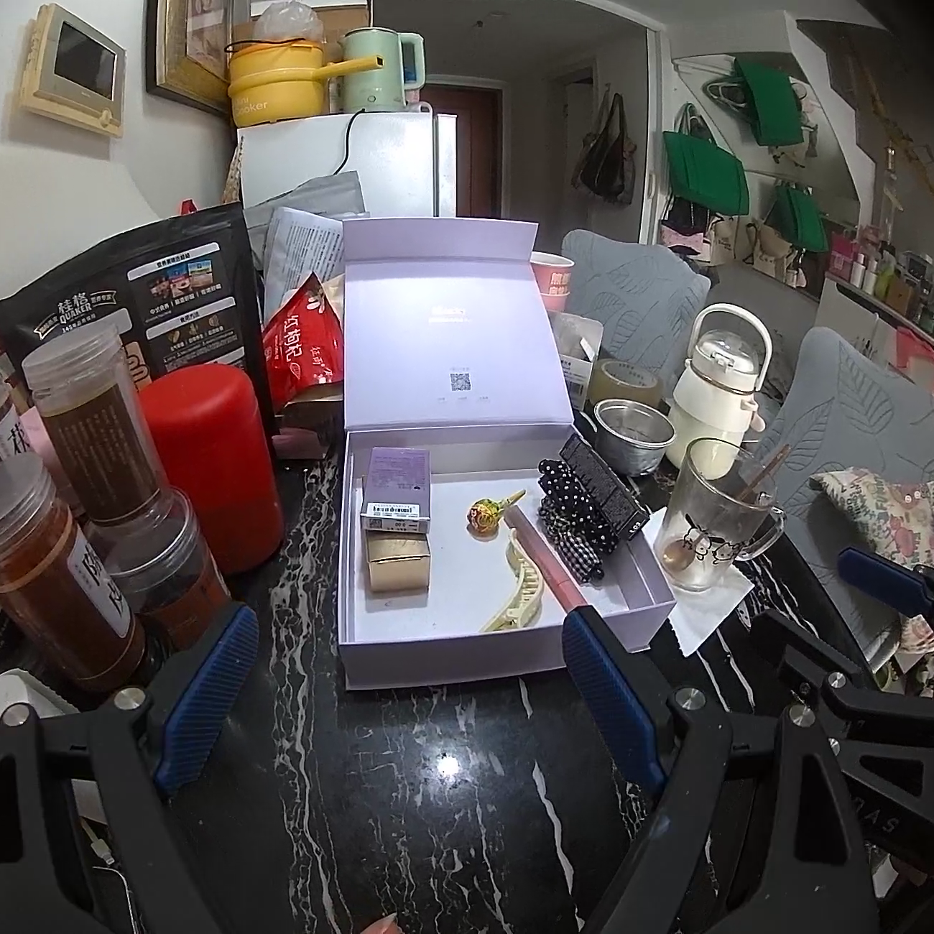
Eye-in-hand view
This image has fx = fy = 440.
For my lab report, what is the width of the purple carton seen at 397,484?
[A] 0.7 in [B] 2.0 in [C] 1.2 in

[B] 2.0 in

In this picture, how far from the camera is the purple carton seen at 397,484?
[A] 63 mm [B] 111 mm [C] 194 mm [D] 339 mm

[D] 339 mm

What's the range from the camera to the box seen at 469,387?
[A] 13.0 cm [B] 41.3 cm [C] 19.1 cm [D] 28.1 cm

[B] 41.3 cm

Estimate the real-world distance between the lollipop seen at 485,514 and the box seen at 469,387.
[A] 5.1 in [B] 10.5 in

[A] 5.1 in

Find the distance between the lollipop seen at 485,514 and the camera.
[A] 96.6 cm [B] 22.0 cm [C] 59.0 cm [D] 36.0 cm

[D] 36.0 cm

